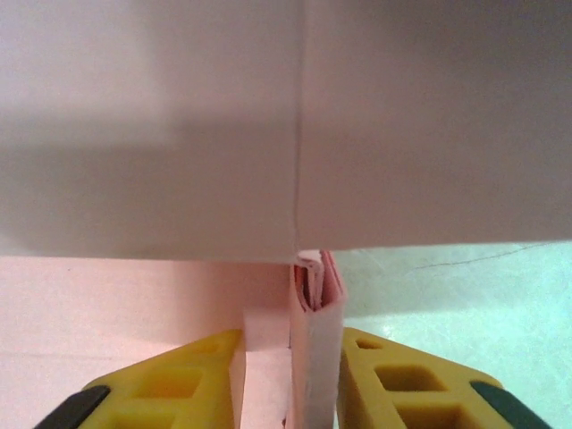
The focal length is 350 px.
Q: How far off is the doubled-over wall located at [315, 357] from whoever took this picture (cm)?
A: The depth is 6.0 cm.
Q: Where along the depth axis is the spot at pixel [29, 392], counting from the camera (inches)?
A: Approximately 4.3 in.
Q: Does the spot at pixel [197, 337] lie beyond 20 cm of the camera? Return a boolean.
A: false
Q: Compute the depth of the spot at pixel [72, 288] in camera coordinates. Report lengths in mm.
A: Estimated at 100 mm.
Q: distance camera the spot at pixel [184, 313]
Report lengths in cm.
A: Maybe 10.2 cm.
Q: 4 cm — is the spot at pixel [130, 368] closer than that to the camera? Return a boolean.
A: false
